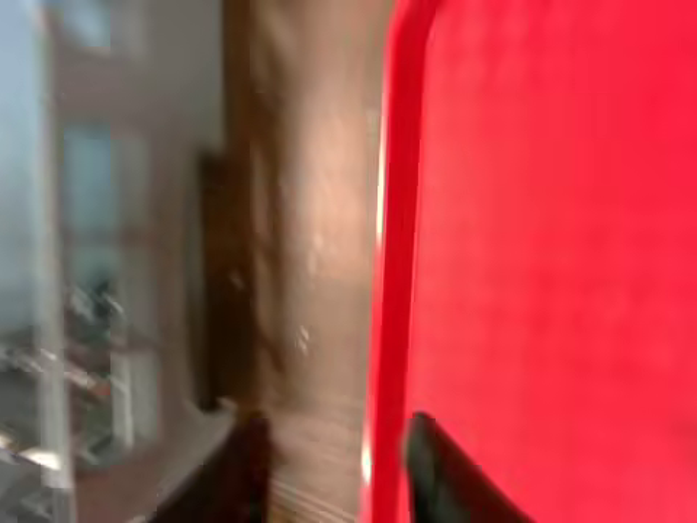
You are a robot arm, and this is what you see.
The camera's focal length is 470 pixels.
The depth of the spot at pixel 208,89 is 26.4 cm.
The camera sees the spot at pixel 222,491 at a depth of 7.1 cm.
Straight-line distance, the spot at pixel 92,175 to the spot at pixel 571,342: 22.9 cm.
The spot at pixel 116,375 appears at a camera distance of 22.9 cm.
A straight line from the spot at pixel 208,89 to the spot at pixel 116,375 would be 16.2 cm long.
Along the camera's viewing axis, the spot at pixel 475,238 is 22.5 cm out.
